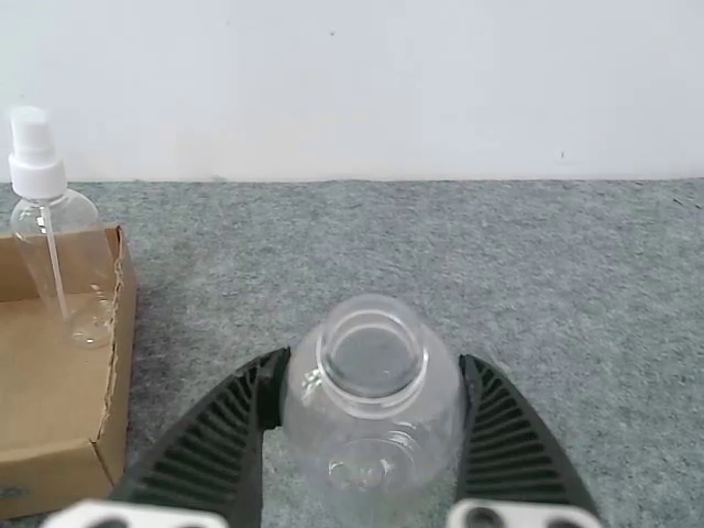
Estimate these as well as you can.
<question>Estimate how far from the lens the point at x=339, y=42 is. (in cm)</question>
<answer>43.5</answer>
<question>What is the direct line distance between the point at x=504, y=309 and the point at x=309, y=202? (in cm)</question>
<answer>21.1</answer>
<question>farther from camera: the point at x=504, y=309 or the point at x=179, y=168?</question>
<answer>point at x=179, y=168</answer>
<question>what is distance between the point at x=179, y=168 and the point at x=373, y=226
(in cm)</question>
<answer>20.5</answer>
